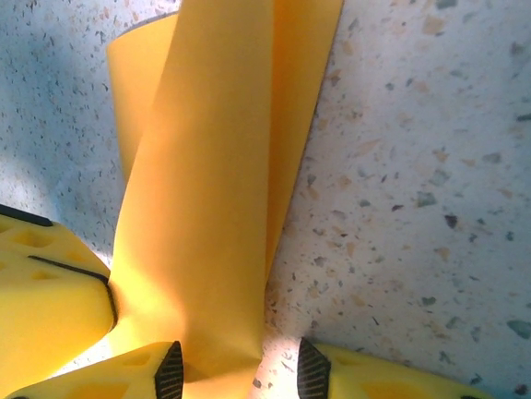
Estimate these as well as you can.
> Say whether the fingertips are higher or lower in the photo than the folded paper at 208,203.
lower
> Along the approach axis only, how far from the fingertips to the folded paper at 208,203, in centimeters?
1.6 centimeters
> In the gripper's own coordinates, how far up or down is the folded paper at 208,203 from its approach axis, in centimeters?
up by 3.7 centimeters
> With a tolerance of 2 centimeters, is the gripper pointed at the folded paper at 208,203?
nope
